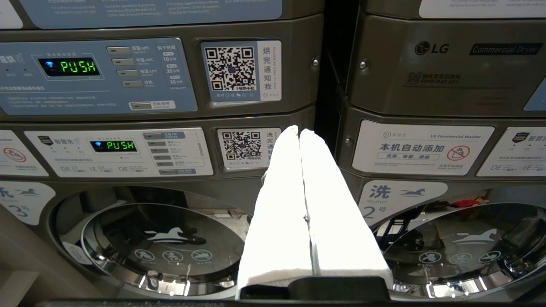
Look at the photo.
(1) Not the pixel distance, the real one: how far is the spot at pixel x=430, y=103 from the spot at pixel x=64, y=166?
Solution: 24.2 inches
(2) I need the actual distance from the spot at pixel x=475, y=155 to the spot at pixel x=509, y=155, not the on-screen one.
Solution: 2.1 inches
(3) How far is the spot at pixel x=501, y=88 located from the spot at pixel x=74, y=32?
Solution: 21.7 inches
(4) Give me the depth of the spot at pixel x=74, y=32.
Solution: 13.0 inches
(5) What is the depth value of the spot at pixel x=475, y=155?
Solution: 18.0 inches
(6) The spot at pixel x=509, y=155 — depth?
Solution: 17.8 inches
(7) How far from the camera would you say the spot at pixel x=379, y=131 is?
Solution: 17.4 inches
